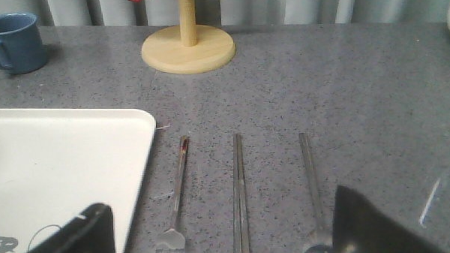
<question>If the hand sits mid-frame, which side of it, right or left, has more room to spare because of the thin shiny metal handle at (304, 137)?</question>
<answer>left</answer>
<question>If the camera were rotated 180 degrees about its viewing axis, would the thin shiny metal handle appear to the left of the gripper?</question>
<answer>yes</answer>
